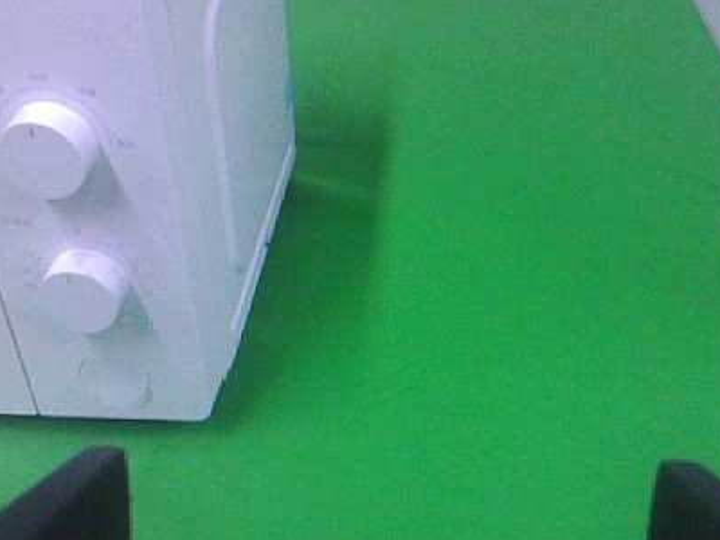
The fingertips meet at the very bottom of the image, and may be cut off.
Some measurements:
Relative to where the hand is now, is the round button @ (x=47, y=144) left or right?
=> Left, judging by the image.
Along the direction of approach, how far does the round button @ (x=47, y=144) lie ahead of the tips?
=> Estimated 10.1 in.
